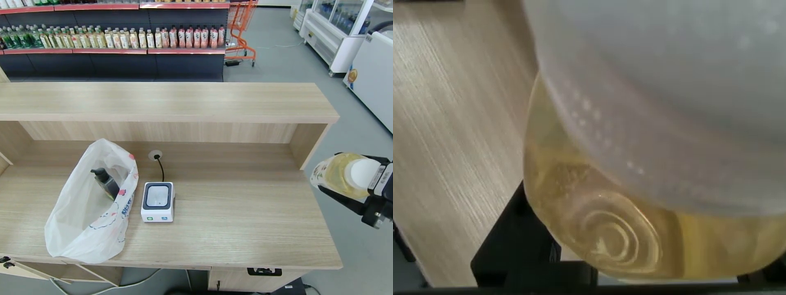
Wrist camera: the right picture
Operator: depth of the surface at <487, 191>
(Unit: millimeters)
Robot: approximately 405 millimeters
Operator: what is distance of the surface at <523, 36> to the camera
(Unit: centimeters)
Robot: approximately 52.6 centimeters
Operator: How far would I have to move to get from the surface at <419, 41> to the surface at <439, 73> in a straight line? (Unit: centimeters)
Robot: approximately 5.3 centimeters
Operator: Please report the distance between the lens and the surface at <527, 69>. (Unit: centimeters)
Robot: approximately 50.8 centimeters
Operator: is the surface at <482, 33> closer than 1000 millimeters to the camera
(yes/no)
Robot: yes
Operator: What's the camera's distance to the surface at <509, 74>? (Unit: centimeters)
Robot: approximately 48.3 centimeters
